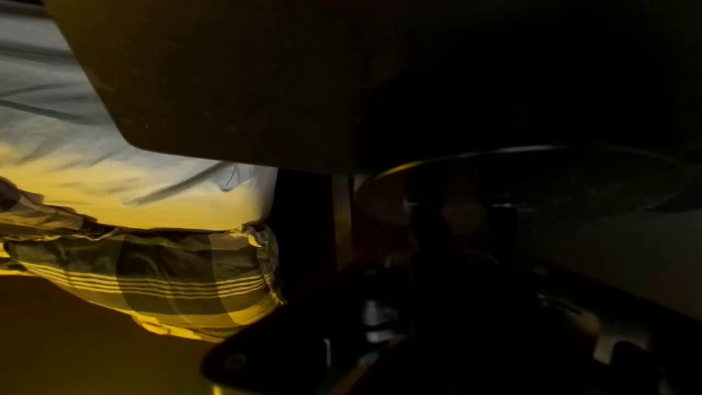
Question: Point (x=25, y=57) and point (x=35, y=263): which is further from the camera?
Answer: point (x=35, y=263)

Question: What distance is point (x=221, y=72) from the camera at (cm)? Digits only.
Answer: 13.1

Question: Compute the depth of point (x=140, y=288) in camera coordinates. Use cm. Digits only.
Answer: 66.2

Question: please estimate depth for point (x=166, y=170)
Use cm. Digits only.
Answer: 44.0

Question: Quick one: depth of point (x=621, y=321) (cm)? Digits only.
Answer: 10.1

